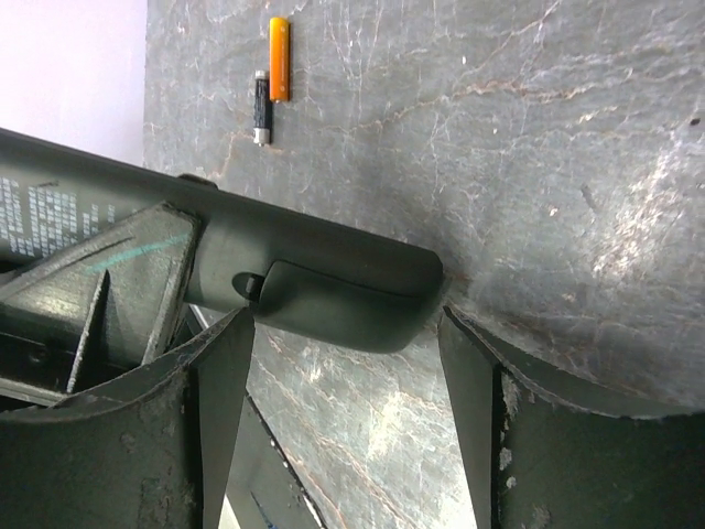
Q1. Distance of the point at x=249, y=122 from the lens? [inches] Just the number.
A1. 11.3

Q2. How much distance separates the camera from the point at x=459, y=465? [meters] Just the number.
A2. 0.165

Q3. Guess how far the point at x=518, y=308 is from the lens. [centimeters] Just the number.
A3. 14.0

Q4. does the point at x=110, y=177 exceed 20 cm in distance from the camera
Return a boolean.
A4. False

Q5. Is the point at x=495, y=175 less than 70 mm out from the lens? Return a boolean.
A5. False

